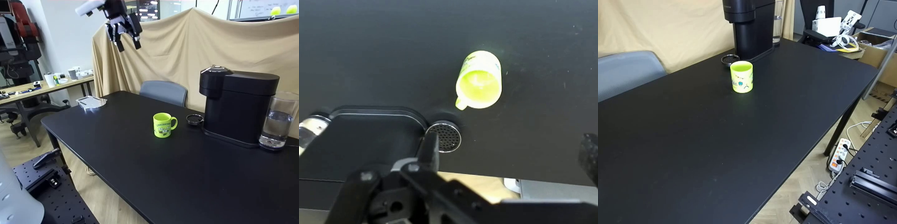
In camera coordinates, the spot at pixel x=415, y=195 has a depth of 11 centimetres.
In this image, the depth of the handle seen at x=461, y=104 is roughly 54 centimetres.
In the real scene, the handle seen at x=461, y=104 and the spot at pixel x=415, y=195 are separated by 44 centimetres, point to point.
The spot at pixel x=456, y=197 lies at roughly 9 centimetres from the camera.
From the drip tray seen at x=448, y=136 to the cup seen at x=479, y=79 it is 19 centimetres.
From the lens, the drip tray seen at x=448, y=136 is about 66 centimetres away.
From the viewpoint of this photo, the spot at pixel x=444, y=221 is 10 centimetres away.
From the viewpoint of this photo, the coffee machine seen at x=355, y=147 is 57 centimetres away.
